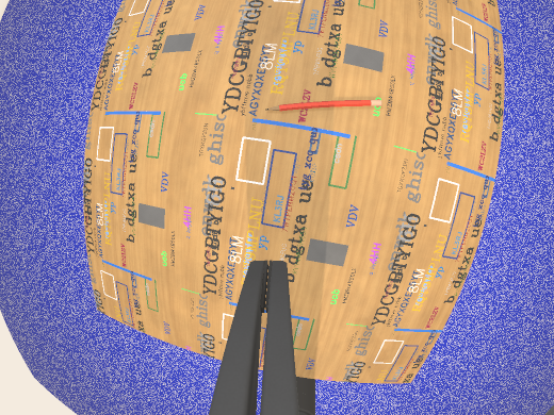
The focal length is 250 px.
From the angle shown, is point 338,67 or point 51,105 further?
point 51,105

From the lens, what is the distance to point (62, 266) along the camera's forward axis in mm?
1298

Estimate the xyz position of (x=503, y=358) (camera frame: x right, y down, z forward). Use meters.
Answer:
(1.617, 1.084, 0.981)

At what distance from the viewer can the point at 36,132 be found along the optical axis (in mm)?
1141

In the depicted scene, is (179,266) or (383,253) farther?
(179,266)

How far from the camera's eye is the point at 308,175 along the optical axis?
0.963ft

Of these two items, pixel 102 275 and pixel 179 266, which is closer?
pixel 179 266

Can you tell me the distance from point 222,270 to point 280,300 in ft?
0.87

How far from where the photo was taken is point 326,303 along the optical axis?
0.32 meters

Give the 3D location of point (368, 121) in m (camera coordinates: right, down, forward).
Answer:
(0.109, -0.105, 0.271)

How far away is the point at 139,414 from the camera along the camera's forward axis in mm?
1585

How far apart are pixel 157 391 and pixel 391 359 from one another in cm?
197.2

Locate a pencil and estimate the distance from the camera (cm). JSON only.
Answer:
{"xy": [327, 104], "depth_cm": 26.8}

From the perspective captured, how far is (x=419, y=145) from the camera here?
267mm

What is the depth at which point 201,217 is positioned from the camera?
0.32 meters

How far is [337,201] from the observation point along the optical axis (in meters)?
0.29

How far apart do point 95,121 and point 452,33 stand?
570 mm

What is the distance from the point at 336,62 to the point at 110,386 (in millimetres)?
2858
